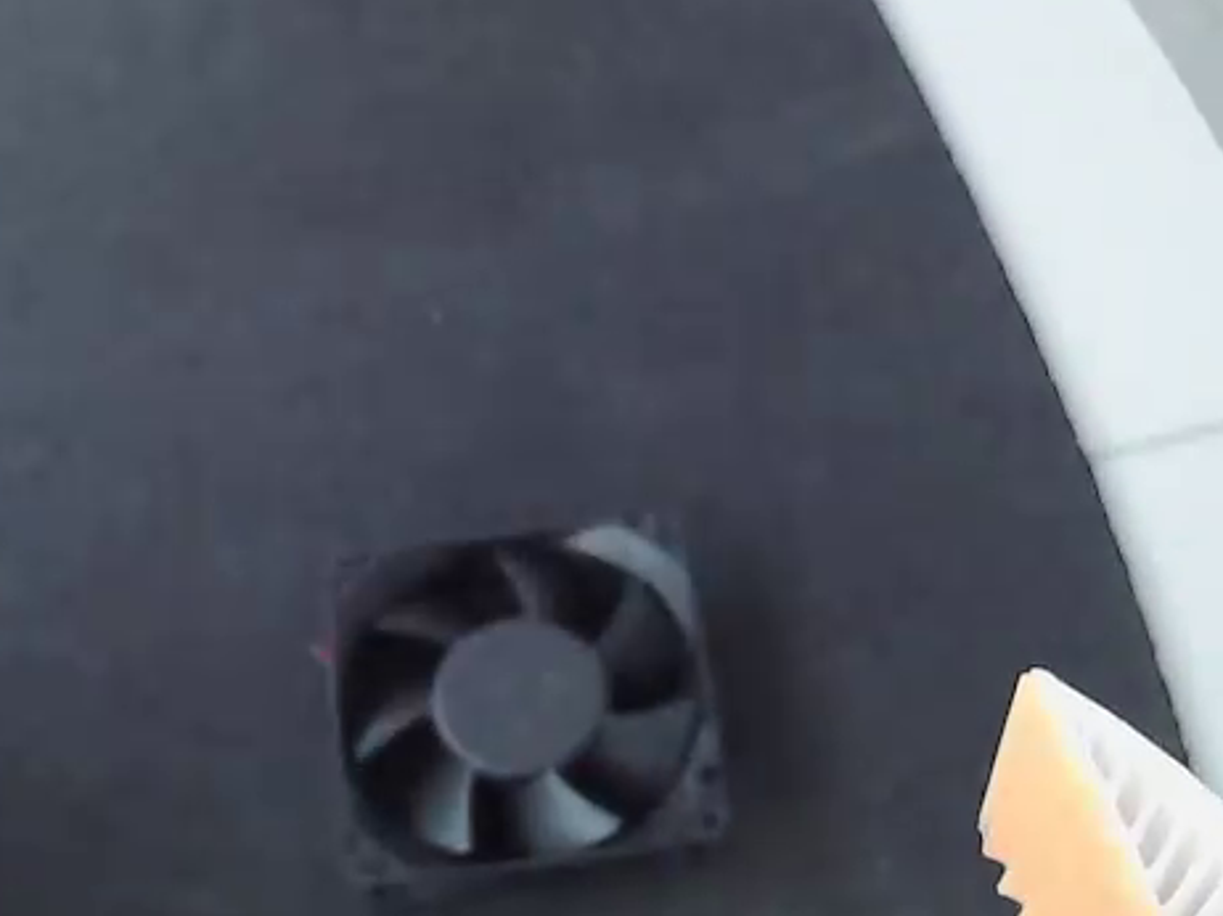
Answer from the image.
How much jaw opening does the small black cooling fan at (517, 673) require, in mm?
92 mm
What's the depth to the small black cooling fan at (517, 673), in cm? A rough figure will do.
36 cm
